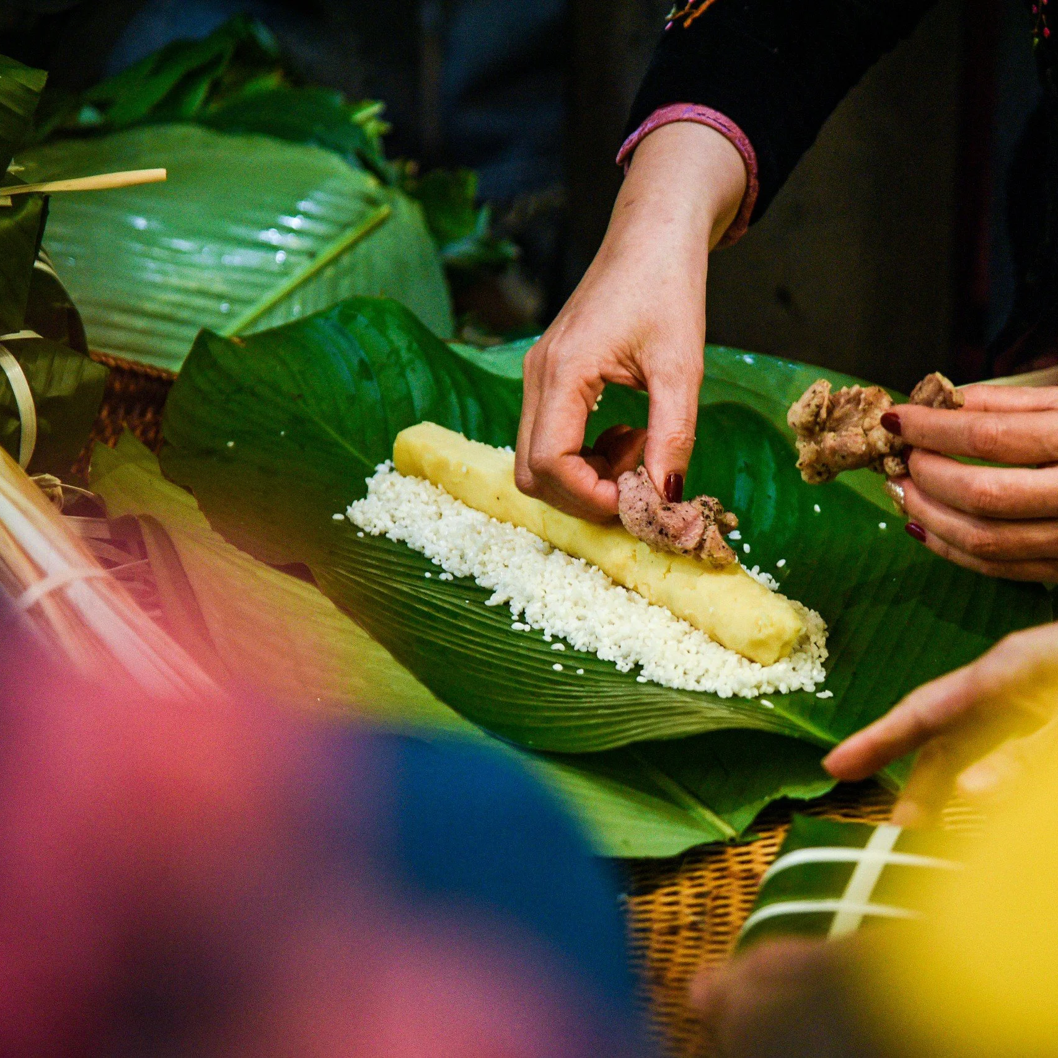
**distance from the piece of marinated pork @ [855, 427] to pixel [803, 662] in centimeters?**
11.7

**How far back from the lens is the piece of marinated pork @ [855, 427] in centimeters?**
66.8

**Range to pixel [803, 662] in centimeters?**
67.5

